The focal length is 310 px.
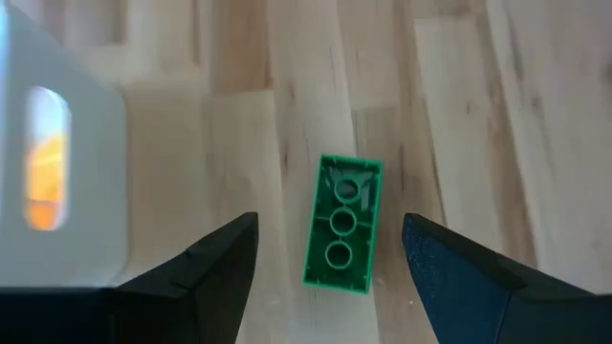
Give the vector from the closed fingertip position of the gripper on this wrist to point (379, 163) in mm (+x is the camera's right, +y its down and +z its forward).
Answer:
(25, -25, 43)

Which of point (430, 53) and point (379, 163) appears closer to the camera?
point (379, 163)

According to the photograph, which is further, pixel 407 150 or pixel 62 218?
pixel 407 150

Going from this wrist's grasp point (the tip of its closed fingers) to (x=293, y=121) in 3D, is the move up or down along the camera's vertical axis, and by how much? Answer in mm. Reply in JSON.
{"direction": "up", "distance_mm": 50}

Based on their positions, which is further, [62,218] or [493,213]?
[493,213]

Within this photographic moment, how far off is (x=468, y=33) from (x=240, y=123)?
14.6 cm

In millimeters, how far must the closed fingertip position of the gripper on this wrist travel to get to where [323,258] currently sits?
47

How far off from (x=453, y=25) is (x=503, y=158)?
84mm

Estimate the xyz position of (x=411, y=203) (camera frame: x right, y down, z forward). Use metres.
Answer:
(0.057, 0.015, 0.171)

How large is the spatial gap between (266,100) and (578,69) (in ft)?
0.589

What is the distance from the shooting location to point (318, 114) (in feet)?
0.599

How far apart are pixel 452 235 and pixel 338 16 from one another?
156 millimetres

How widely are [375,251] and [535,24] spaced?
16.3 cm

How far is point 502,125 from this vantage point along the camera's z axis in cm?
17.3

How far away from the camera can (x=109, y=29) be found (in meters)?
0.201

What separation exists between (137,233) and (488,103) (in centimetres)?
21.6

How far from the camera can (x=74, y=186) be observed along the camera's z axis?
13.8cm

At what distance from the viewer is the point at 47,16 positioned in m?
0.206

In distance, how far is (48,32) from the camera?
0.672 feet

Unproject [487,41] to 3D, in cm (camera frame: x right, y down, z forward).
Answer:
(10.6, -7.9, 18.1)

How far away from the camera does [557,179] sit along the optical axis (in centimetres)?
16.7

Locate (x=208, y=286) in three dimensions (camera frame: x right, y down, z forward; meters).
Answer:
(-0.020, 0.022, 0.062)

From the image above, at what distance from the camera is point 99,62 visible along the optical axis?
199mm

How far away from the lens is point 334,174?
0.516 ft

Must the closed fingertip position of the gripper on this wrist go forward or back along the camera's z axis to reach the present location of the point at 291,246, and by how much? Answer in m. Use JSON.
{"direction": "forward", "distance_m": 0.064}
